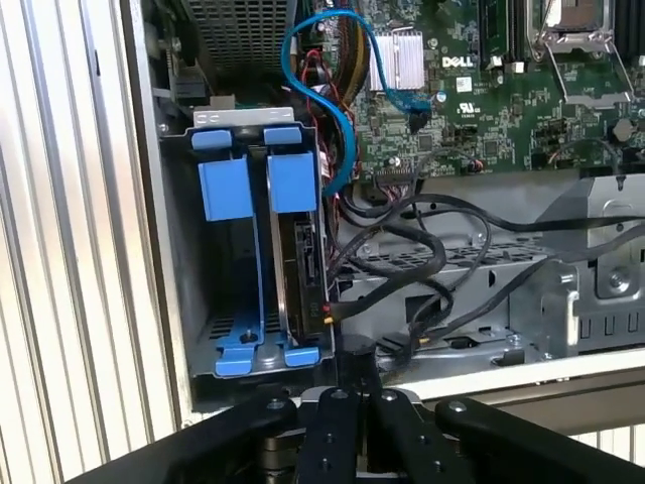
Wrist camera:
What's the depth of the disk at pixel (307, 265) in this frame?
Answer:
7.6 in
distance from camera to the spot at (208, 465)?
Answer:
3.7 in
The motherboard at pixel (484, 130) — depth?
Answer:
13.2 in
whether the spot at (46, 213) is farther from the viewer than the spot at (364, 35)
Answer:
yes
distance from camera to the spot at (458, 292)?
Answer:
10.3 in
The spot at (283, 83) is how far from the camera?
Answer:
11.6 in
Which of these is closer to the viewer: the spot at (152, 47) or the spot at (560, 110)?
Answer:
the spot at (152, 47)
